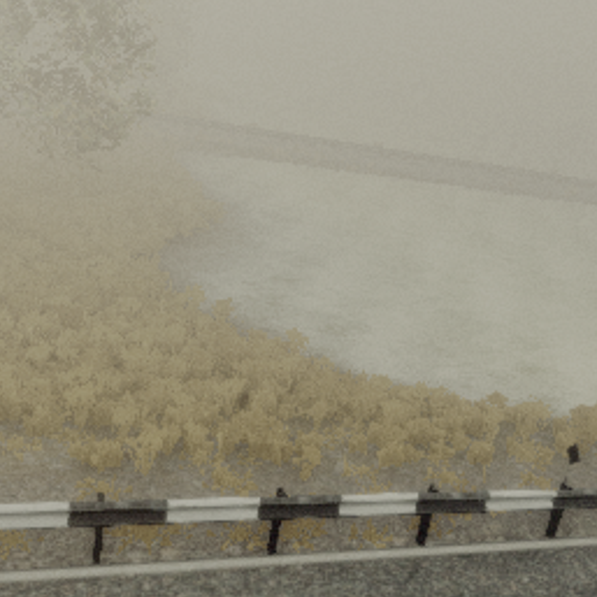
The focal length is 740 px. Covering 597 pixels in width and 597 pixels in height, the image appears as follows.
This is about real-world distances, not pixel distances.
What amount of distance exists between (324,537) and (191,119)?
34.0m

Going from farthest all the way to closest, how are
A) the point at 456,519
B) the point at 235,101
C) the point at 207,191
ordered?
the point at 235,101 → the point at 207,191 → the point at 456,519

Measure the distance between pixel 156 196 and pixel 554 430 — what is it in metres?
15.9

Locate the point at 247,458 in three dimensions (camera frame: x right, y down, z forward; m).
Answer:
(-0.72, 2.38, 11.19)

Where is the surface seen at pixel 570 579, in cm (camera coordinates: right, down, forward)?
(349, 359, 914)

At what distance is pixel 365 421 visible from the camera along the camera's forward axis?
13040mm

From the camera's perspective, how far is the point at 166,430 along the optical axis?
10525 millimetres

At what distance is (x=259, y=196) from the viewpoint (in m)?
29.9

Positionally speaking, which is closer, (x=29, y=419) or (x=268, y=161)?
(x=29, y=419)

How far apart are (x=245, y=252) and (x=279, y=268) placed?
4.67ft

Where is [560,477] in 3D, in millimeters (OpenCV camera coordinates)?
(4381, 2969, 11915)

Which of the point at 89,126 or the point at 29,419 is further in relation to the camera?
the point at 89,126

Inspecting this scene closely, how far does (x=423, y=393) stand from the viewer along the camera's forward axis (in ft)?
43.9

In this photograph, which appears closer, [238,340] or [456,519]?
[456,519]

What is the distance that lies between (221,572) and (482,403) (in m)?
7.04

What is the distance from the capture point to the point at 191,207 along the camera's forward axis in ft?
77.6

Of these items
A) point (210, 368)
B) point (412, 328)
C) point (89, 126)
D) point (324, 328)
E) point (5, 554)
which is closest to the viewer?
point (5, 554)

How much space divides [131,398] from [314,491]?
11.4 feet

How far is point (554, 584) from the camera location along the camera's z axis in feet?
29.6
